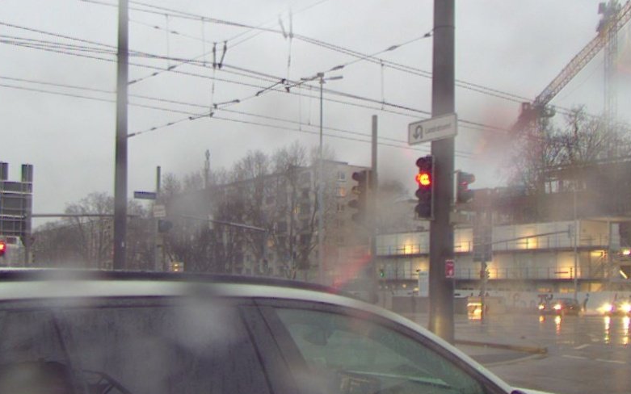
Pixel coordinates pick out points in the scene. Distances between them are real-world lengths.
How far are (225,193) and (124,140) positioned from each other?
326 cm

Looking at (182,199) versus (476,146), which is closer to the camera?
(476,146)

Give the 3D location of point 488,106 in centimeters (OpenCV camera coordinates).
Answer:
(300, -150, 1472)

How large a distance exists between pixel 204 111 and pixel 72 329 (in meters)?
21.2

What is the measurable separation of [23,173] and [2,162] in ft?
3.96

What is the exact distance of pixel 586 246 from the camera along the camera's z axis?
259ft

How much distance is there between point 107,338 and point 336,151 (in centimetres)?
1317

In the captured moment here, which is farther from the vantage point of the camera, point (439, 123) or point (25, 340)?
point (439, 123)

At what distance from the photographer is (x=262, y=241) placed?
174 ft

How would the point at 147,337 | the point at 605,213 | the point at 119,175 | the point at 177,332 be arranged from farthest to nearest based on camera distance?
the point at 605,213, the point at 119,175, the point at 177,332, the point at 147,337

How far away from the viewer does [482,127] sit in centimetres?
1479

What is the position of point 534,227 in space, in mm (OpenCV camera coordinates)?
(21282, 2976, 81639)

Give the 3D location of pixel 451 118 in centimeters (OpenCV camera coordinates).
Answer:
(235, -132, 1463)

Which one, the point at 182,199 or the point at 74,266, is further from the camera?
the point at 182,199

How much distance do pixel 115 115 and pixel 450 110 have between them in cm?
1132

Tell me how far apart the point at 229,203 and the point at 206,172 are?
3.64ft

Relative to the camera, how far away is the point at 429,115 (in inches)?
591

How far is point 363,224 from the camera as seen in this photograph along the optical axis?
16429 mm

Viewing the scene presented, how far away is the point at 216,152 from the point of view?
2336 cm

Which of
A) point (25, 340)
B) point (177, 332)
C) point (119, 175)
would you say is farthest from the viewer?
point (119, 175)

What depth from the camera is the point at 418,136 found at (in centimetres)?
1521

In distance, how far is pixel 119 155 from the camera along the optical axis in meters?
22.6

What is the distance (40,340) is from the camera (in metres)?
2.09
